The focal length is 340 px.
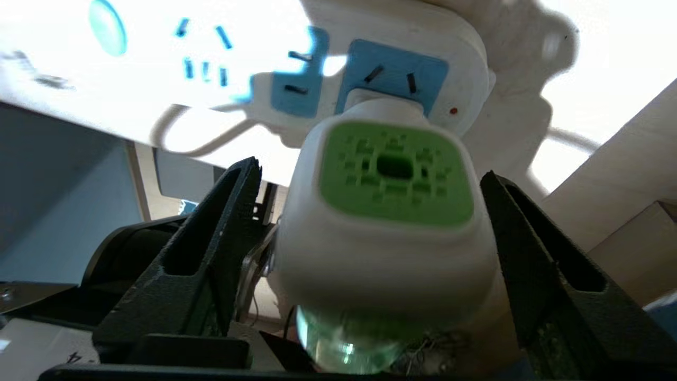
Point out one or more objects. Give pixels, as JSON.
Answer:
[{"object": "white power strip", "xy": [211, 53]}]

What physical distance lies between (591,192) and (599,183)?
0.128ft

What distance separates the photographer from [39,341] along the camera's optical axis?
30.7 cm

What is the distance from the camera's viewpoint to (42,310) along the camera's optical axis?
1.064 feet

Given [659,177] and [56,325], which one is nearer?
[56,325]

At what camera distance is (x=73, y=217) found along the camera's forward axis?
95.6cm

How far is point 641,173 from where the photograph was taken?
3.466ft

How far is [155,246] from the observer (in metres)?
0.441

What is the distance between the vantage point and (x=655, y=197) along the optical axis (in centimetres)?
110.3

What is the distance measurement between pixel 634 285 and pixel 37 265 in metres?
1.741

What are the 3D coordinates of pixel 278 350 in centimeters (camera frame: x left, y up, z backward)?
(6.3, -16.3, -34.8)

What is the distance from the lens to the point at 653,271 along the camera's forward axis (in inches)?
42.04

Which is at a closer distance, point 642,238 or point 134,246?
point 134,246

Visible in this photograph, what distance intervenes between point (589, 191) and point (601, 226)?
0.609 feet

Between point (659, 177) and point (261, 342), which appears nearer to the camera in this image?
point (261, 342)

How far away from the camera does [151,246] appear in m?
0.437

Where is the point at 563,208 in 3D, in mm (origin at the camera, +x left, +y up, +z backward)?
(-776, -62, -1188)
